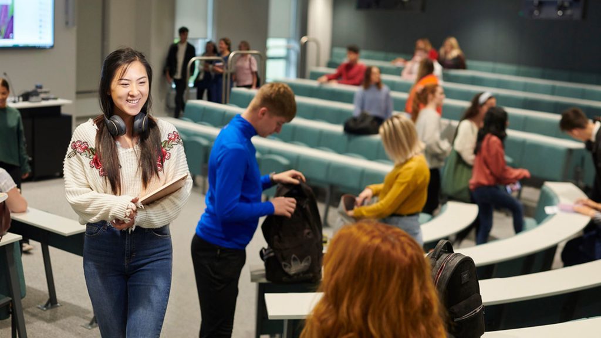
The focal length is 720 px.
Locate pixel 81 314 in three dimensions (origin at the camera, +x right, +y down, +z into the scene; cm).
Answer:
(-144, 96, 472)

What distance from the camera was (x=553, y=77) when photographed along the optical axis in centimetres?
1634

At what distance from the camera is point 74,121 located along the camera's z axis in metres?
10.7

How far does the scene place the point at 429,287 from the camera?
1738 millimetres

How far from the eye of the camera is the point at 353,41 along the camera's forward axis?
20141mm

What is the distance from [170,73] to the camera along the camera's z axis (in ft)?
41.9

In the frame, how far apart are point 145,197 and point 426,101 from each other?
5027 mm

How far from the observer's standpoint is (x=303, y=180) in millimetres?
3588

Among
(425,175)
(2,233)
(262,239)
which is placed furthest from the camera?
(262,239)

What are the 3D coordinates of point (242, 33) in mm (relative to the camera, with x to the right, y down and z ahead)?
(-1252, -2942, 15516)

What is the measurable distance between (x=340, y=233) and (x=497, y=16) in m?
16.8

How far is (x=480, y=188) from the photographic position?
21.6 feet

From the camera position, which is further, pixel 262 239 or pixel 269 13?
pixel 269 13

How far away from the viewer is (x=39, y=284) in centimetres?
524

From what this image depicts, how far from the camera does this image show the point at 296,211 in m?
3.53

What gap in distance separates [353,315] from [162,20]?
41.3 ft

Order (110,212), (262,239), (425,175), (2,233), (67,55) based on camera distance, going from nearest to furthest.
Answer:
(110,212) < (2,233) < (425,175) < (262,239) < (67,55)

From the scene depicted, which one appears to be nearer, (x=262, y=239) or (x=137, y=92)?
(x=137, y=92)

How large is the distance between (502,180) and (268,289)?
3.32m

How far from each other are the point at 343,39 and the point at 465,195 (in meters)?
13.8

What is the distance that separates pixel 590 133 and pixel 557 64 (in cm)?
1144

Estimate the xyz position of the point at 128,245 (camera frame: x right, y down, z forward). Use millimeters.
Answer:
(-592, 264, 2471)

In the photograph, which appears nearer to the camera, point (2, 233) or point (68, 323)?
point (2, 233)
